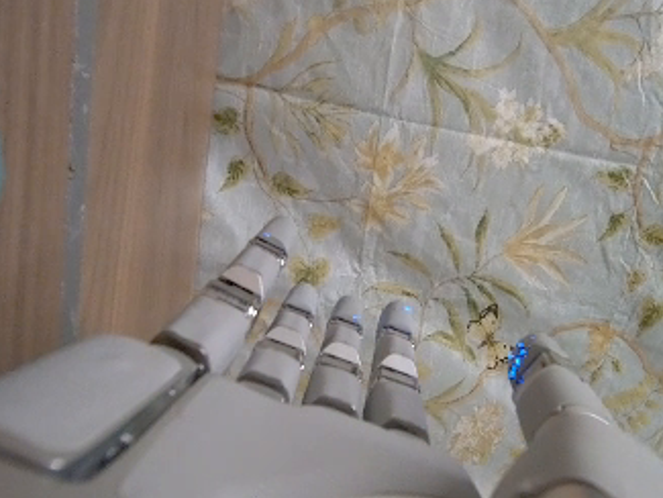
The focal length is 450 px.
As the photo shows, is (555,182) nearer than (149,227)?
No

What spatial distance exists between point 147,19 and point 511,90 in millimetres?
351

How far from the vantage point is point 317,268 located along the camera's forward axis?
526 mm

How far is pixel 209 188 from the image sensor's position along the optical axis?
1.667 feet

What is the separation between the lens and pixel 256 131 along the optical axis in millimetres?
504

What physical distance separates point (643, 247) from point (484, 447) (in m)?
0.303

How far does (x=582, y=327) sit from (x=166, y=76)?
0.519 m

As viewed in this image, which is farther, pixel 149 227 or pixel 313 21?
pixel 313 21

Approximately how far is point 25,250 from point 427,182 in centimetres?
38.6

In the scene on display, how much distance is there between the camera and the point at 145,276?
1.179ft

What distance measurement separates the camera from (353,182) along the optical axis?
19.96 inches

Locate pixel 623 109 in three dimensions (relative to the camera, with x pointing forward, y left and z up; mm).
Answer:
(483, -316, 138)

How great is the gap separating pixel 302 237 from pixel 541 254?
11.07 inches

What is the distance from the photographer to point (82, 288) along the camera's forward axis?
0.865 feet

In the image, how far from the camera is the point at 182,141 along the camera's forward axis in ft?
1.350

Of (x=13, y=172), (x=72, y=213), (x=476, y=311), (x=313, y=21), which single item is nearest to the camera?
(x=13, y=172)

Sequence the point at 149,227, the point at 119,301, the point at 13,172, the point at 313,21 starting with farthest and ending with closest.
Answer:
the point at 313,21 → the point at 149,227 → the point at 119,301 → the point at 13,172

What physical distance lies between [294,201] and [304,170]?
0.107 ft

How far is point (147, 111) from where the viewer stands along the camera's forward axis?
330 mm

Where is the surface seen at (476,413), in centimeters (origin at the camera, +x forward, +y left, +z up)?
(55.6, -18.9, -19.7)

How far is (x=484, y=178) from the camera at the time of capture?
502 mm

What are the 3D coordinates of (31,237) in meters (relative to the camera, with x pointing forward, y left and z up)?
(0.214, 0.132, 0.003)

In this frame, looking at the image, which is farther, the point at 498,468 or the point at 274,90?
the point at 498,468
